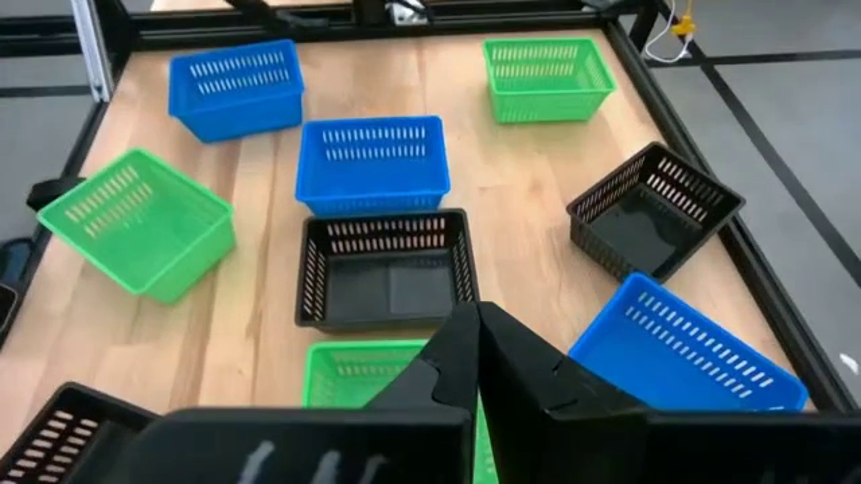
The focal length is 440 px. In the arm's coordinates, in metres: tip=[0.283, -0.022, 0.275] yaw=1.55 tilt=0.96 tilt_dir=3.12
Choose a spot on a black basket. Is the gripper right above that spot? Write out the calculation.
Black basket: pixel (653, 210)
Going straight down, the gripper lands at: (440, 470)
Error right in the image ≈ 0.239 m
Error up in the image ≈ 0.254 m
Image right, in the arm's axes = (cos(yaw), sin(yaw)) = (cos(1.55), sin(1.55)) = (0.021, 1.000)
Image up, in the arm's axes = (-sin(yaw), cos(yaw)) = (-1.000, 0.021)
Move = error right * image right + error up * image up = 0.239 * (0.021, 1.000) + 0.254 * (-1.000, 0.021) = (-0.249, 0.244) m
Goal = tip + move = (0.283, -0.022) + (-0.249, 0.244) = (0.034, 0.222) m
Length of the move = sqrt((-0.249)^2 + 0.244^2) = 0.349 m
Lined up (within 0.02 m)? 0.349 >= 0.02, so no
